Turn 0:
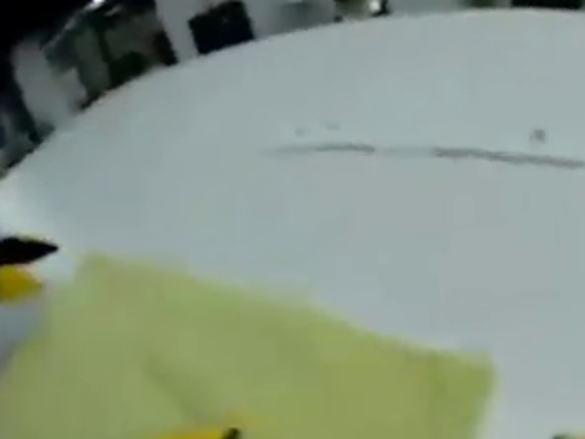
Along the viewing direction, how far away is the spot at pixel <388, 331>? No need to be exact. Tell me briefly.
0.19 meters, roughly.
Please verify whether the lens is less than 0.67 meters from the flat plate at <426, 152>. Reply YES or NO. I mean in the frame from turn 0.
YES
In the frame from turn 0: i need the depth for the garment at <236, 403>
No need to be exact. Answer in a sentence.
It's roughly 0.18 meters from the lens.
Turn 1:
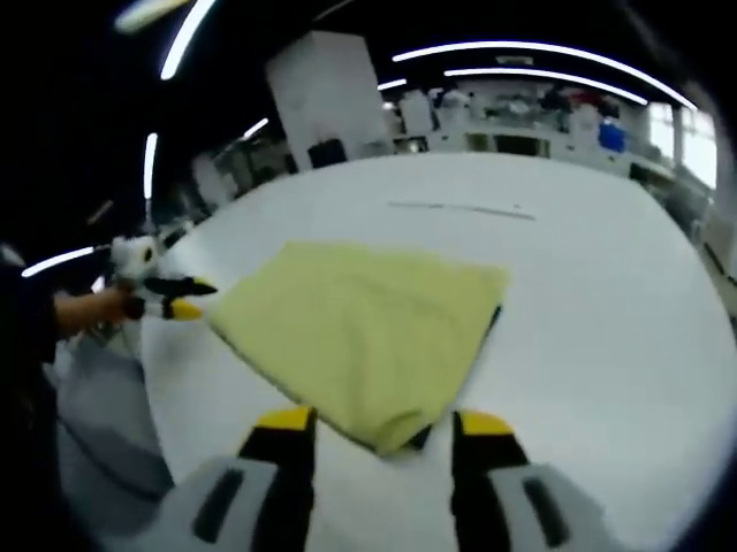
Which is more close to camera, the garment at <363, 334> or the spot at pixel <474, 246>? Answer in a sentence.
I'd say the garment at <363, 334>.
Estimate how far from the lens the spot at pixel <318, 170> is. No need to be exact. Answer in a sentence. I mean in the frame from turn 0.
The depth is 0.35 meters.
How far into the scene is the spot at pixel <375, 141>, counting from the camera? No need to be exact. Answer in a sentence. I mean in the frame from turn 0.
That's 0.35 meters.
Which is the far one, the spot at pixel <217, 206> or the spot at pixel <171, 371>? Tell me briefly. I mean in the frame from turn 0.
The spot at pixel <217, 206>.
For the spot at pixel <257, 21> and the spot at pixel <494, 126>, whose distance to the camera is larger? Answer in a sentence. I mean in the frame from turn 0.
The spot at pixel <257, 21> lies farther out.
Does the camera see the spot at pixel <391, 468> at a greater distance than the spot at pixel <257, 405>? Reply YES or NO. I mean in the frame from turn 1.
NO
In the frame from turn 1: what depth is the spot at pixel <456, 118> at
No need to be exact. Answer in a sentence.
The camera is 1.75 meters from the spot at pixel <456, 118>.
